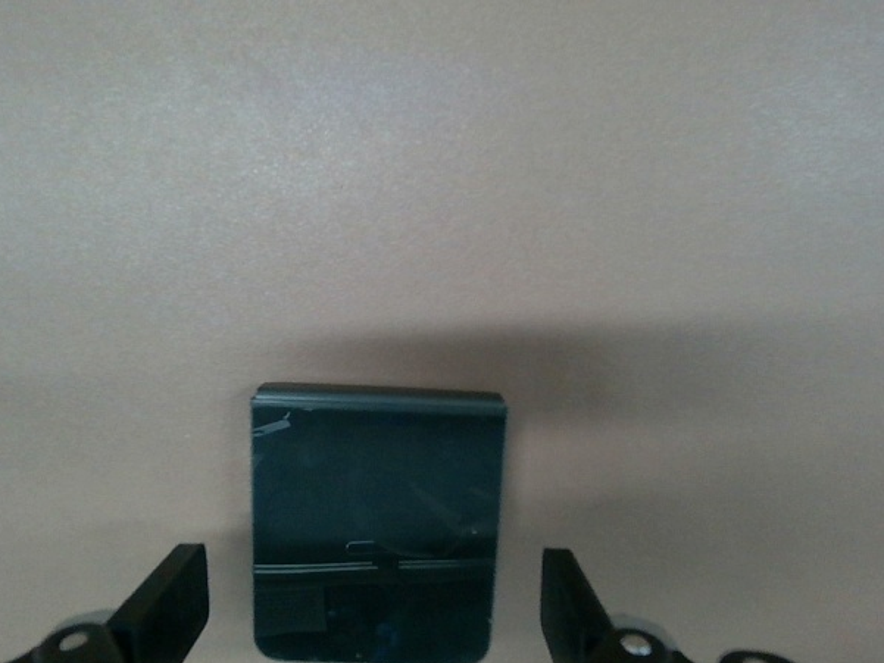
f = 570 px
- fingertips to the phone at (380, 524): 1.1 centimetres.
